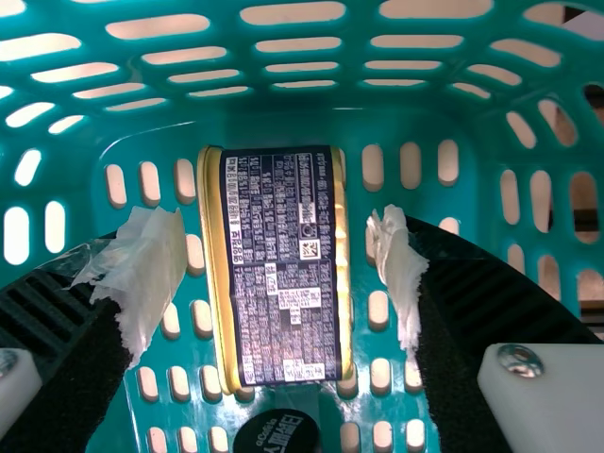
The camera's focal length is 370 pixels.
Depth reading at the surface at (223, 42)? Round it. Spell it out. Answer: Eleven centimetres
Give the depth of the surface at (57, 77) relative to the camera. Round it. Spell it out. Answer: Twelve centimetres
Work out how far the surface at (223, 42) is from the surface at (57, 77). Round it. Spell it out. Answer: Six centimetres
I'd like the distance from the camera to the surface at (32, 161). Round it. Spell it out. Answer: Fifteen centimetres
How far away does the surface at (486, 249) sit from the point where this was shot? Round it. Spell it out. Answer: Eighteen centimetres
